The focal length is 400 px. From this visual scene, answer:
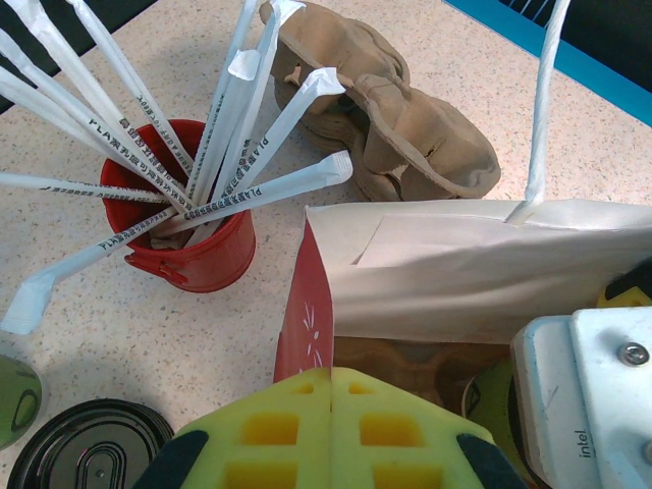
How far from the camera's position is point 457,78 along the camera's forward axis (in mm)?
466

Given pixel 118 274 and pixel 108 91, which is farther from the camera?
pixel 108 91

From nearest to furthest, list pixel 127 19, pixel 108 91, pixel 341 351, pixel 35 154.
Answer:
pixel 341 351
pixel 35 154
pixel 108 91
pixel 127 19

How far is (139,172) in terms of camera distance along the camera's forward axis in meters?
0.26

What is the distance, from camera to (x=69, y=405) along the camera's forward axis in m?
0.30

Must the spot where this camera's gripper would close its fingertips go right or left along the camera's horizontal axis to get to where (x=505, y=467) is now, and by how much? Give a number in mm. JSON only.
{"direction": "right", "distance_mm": 24}

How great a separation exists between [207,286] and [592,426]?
0.29 metres

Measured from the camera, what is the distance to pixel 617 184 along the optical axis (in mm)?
439

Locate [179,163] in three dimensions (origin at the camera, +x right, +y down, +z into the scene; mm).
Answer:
(-106, -59, 288)

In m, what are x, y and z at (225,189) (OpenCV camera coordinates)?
(-0.067, -0.036, 0.267)

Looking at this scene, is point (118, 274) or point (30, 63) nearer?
point (30, 63)

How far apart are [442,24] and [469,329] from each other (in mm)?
403

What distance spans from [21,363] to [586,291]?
0.37 meters

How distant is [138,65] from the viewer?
420 mm

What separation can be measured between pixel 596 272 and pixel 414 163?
119 mm

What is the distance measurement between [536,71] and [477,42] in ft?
0.27

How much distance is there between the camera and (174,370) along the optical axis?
0.32 m

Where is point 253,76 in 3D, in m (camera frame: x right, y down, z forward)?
(-0.039, -0.090, 0.213)

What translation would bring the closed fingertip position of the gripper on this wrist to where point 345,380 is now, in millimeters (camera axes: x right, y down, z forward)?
(3, -6, -11)

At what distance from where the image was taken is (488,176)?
0.28 m

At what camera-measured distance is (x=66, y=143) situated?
1.245 feet

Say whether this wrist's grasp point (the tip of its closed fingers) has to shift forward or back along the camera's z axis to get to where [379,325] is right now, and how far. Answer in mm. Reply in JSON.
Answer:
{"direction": "forward", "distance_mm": 179}

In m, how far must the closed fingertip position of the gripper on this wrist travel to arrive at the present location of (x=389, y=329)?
0.20

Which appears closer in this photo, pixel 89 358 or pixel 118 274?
pixel 89 358

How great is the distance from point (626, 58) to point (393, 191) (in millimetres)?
431

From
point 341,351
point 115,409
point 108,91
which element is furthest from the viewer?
point 108,91

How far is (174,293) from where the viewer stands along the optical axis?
343mm
